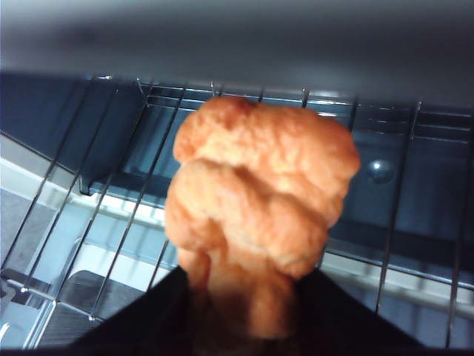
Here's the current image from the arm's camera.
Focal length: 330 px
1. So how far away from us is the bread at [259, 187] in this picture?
84 millimeters.
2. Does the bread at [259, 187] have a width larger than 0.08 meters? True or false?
False.
